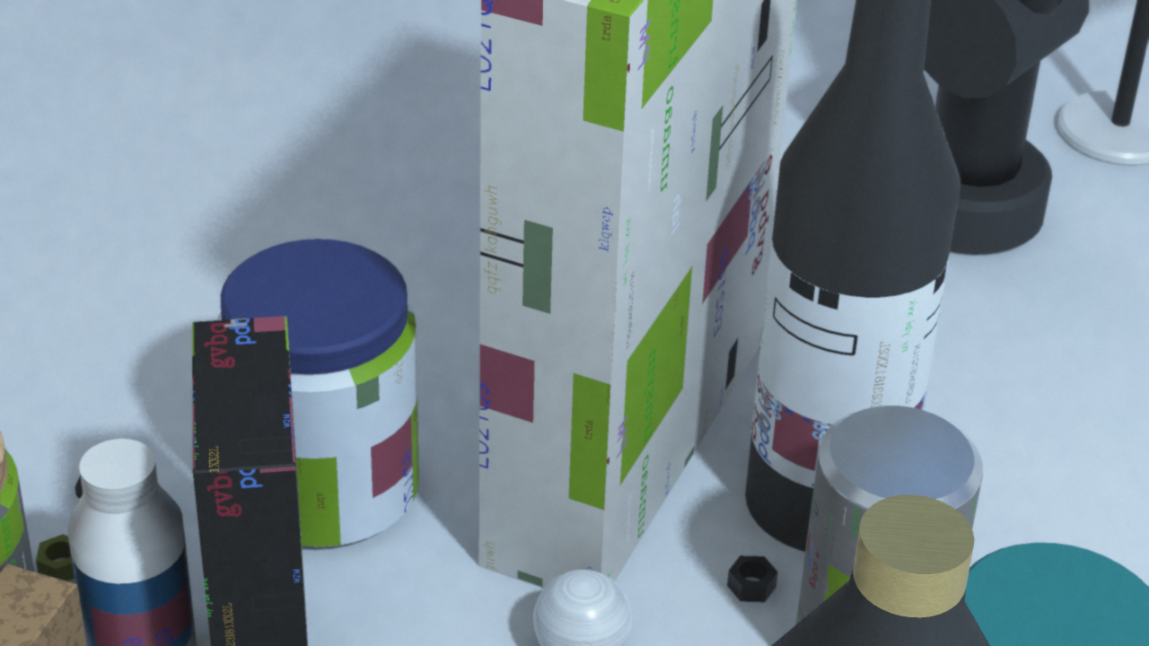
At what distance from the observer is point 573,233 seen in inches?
34.25

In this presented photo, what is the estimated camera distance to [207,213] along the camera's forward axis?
1214 millimetres

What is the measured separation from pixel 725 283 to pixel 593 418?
141mm

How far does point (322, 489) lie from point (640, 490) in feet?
0.465

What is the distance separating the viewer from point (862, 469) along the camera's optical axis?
88.4 cm

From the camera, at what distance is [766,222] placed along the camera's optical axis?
1075 millimetres

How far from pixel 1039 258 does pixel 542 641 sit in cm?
40.8

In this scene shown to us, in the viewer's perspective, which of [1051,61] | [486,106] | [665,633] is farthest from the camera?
[1051,61]

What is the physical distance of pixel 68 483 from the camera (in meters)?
1.042

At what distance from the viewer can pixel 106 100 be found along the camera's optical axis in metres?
1.298

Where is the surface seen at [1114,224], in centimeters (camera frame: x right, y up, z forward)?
(29.9, 5.4, 123.0)

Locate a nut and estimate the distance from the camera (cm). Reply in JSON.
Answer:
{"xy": [754, 571], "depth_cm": 100.4}

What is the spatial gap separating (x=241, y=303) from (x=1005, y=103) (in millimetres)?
433

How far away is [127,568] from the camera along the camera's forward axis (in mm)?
897

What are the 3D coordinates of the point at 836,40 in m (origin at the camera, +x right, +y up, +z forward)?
(0.162, 0.175, 1.374)

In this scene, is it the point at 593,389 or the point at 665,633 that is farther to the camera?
the point at 665,633

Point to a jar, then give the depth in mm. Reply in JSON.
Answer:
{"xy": [341, 379], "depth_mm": 951}

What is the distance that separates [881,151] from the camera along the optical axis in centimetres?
89.5

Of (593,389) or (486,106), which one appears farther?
(593,389)
